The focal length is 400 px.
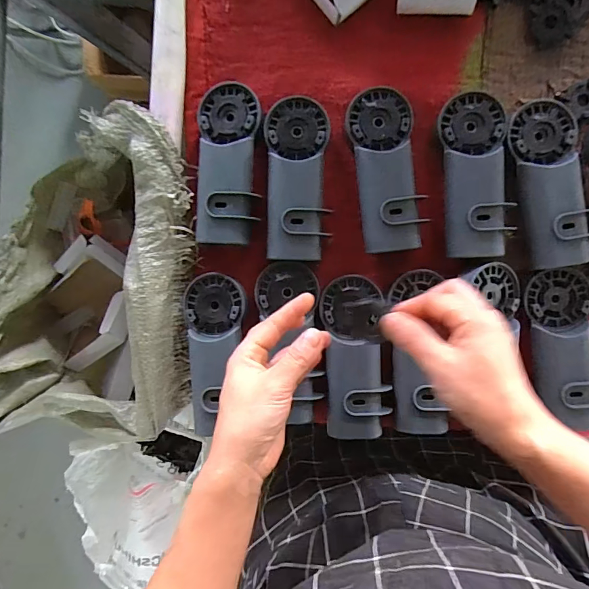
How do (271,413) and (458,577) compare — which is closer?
(458,577)

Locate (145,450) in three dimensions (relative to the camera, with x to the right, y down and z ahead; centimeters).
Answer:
(-37.3, 39.2, 99.5)

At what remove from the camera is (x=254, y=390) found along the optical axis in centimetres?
28.2

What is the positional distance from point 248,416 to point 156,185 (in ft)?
0.838

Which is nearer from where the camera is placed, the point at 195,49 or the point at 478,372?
the point at 478,372

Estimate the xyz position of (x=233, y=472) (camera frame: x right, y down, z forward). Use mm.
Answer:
(-41, 120, 268)

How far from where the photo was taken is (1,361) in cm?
51.0

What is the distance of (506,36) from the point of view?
1.350ft

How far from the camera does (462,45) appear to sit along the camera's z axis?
0.413 meters

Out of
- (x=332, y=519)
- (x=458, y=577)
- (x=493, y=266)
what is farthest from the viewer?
(x=493, y=266)

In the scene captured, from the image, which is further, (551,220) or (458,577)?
(551,220)

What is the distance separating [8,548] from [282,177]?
5.004 feet

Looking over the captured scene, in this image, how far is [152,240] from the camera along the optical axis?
0.405 m

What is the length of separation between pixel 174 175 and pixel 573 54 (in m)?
0.428

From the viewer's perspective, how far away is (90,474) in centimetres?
64.0

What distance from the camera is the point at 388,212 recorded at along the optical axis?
386 millimetres

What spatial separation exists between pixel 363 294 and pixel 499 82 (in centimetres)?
26.1

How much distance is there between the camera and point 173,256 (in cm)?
41.6

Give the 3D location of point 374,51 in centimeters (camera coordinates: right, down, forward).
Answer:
(8.3, -25.4, 41.3)

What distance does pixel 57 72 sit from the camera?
119.4 centimetres

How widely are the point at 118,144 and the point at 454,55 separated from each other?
1.217 ft

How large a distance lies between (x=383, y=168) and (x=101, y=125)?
1.050 ft

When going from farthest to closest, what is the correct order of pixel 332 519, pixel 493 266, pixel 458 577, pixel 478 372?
1. pixel 493 266
2. pixel 332 519
3. pixel 478 372
4. pixel 458 577
